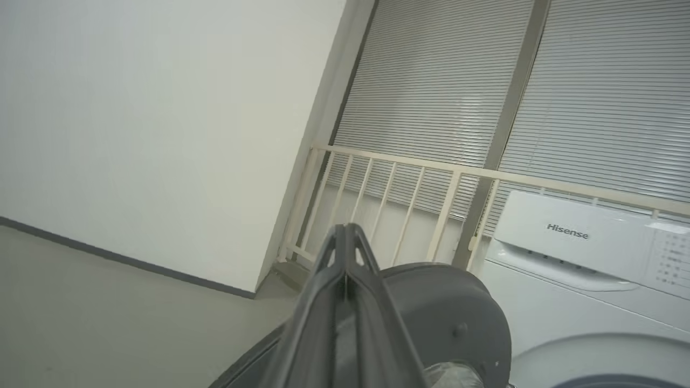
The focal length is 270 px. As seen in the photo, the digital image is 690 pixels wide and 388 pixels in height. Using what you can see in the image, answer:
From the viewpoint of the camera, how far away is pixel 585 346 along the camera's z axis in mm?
342

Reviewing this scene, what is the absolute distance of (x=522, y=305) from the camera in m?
0.387

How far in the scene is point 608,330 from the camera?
1.066 ft

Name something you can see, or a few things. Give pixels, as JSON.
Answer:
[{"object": "cream railing", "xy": [450, 193]}]

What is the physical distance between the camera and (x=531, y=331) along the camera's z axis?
14.71 inches

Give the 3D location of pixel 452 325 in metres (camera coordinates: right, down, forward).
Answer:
(0.090, 0.114, 0.218)

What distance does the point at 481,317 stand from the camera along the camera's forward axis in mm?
244

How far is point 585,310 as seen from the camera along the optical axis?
0.344 meters

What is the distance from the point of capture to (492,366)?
28.7cm

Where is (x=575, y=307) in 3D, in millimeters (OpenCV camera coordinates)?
(320, 164, 351)

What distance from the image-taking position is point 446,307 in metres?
0.209

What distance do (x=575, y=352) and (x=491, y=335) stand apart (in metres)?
0.201
